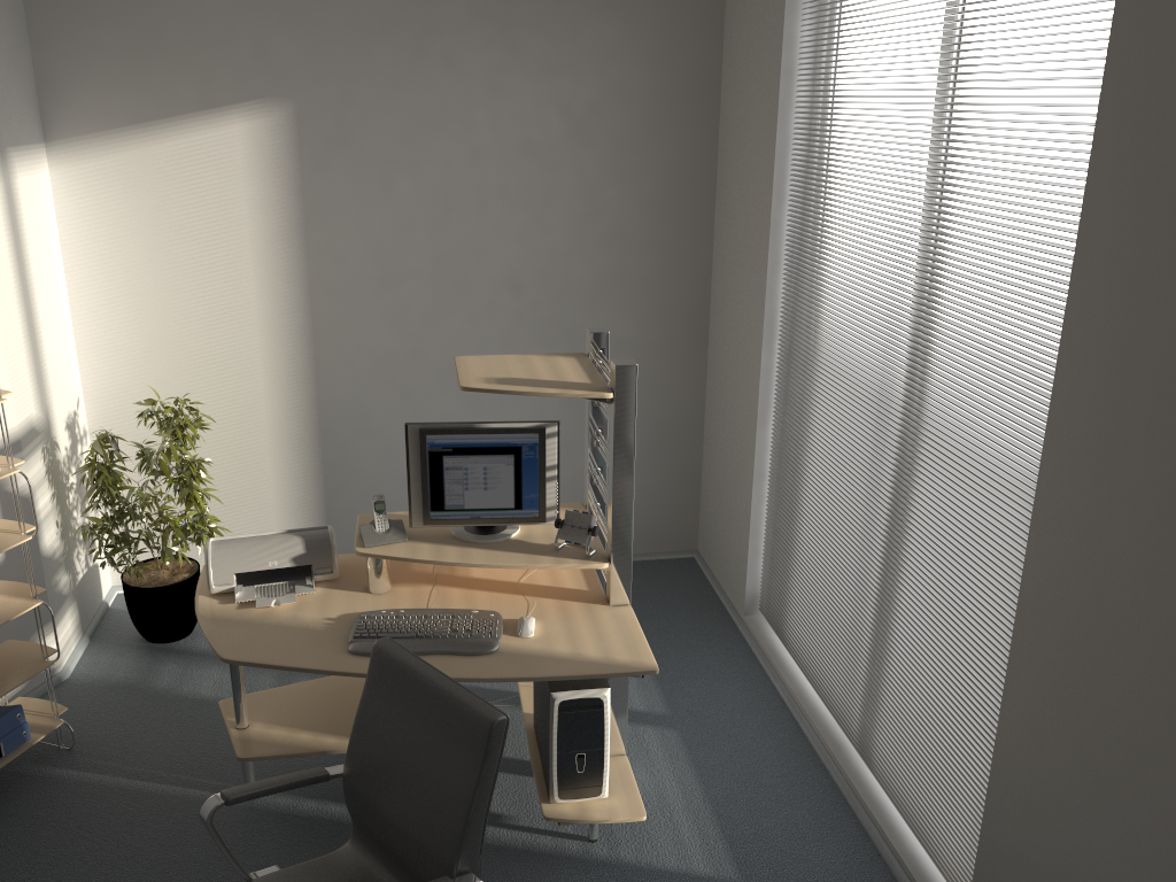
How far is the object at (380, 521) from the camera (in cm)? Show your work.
Endpoints: (379, 494), (379, 546)
True size ≈ 18.0 cm
Apparent size = 546 − 494 = 52 px
Focal length ≈ 1020 px
Depth = focal length × true size ÷ apparent size = 1020 × 18.0 ÷ 52 = 353.1 cm
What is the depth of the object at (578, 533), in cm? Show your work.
Endpoints: (569, 509), (562, 548)
True size ≈ 13.2 cm
Apparent size = √((569 − 562)² + (548 − 509)²) = 40 px
Depth = focal length × true size ÷ apparent size = 1020 × 13.2 ÷ 40 = 336.6 cm
